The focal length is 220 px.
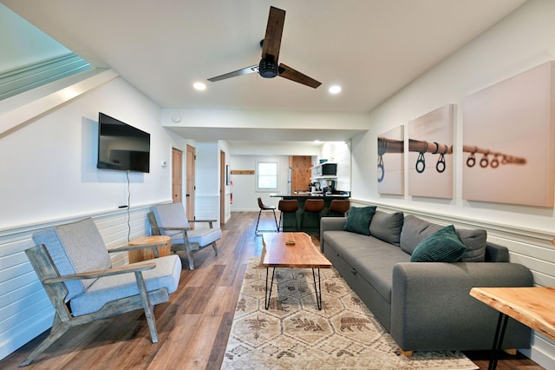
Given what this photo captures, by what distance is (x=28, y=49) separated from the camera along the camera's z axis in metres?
2.23

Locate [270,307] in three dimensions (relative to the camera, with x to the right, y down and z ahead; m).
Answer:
(-0.06, 1.21, 2.21)

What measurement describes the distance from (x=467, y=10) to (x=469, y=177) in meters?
1.38

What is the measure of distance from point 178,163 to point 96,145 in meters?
2.41

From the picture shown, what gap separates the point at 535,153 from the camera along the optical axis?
1.58 meters

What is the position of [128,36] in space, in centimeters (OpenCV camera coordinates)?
(-139, -138, 207)

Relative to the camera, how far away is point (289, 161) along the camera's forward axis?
31.0ft

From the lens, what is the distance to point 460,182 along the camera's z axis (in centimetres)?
223

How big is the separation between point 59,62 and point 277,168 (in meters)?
7.49

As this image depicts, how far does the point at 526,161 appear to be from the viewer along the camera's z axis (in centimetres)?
162

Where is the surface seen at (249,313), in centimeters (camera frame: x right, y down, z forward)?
(-27, 121, 210)

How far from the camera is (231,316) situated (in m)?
2.08

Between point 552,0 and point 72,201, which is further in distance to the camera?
point 72,201

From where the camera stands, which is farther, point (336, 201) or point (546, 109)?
point (336, 201)

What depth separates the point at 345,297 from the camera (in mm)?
2402

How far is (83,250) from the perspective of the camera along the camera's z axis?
1847 millimetres

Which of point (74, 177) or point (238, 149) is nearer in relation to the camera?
point (74, 177)

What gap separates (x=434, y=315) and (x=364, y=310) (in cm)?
75

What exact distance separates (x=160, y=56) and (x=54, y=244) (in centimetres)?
201

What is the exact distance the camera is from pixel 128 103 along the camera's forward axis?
121 inches

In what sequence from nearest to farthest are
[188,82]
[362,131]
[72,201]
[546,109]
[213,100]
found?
1. [546,109]
2. [72,201]
3. [188,82]
4. [213,100]
5. [362,131]

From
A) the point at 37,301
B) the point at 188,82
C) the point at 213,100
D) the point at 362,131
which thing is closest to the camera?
the point at 37,301

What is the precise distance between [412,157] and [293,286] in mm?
2250
